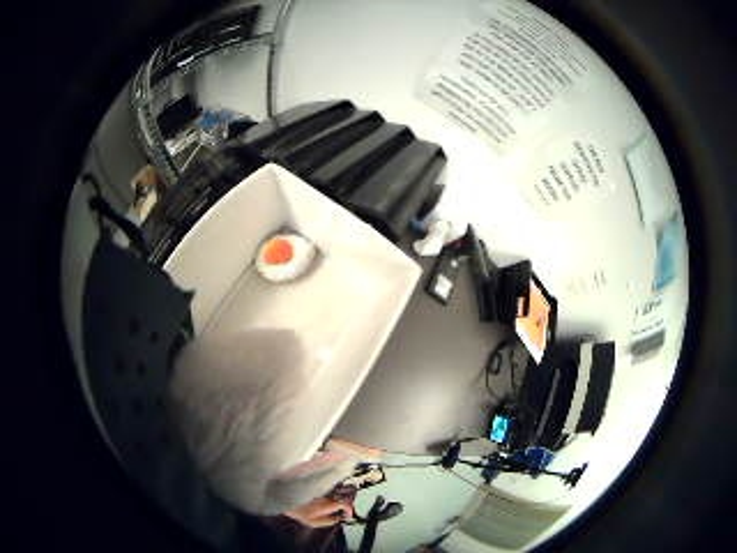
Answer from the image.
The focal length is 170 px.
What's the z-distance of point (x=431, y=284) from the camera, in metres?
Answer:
0.488
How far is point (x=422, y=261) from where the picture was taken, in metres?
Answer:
0.532
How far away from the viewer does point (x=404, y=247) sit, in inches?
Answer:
21.2
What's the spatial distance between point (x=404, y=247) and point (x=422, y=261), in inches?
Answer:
2.8
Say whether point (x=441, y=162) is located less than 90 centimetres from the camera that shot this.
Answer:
Yes.
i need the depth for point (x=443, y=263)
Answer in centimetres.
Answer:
53.0
